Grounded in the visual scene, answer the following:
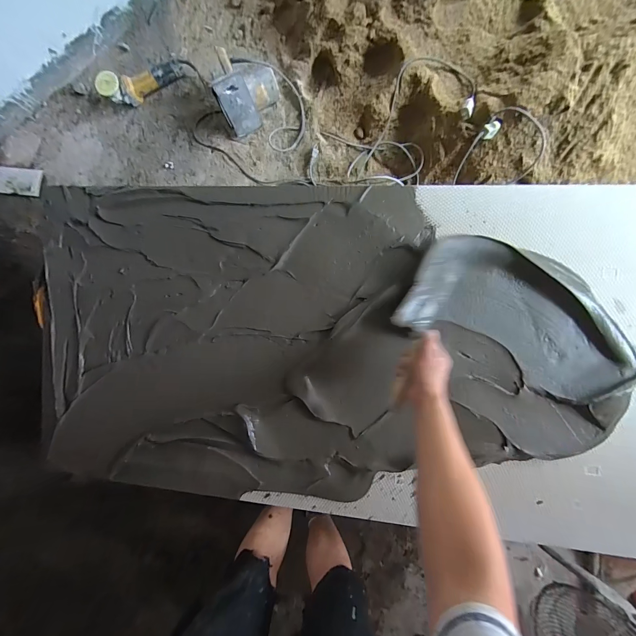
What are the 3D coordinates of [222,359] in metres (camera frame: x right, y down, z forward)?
(-0.228, 0.099, 0.714)

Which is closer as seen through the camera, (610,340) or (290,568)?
(610,340)

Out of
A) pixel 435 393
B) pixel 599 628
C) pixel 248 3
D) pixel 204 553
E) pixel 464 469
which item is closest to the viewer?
pixel 464 469

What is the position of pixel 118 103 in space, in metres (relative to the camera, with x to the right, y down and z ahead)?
(-0.702, -0.753, 1.045)

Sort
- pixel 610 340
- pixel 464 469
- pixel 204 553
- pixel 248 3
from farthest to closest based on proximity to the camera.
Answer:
1. pixel 204 553
2. pixel 248 3
3. pixel 610 340
4. pixel 464 469

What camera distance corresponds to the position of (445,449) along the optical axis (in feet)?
1.373

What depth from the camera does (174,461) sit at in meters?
0.748

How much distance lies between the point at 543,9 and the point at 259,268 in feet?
3.289

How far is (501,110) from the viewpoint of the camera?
755 millimetres

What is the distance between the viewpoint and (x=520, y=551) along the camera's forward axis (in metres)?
0.976

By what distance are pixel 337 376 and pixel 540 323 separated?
0.426 m

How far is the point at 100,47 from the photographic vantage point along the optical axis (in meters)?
1.044

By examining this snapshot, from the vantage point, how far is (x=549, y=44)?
0.723 meters

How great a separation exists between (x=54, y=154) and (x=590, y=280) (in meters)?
1.691

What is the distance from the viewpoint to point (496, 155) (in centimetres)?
81.6

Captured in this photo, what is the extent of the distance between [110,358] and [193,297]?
0.881ft

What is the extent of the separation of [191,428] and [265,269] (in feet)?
1.450

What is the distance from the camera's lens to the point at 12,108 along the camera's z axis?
1.064 meters

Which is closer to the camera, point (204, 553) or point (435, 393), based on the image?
point (435, 393)

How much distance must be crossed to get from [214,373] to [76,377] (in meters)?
0.374

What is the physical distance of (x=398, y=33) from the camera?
0.846m

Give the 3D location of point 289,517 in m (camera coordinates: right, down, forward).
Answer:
(-0.079, 0.547, 0.815)

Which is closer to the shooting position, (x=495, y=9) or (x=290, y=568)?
(x=495, y=9)
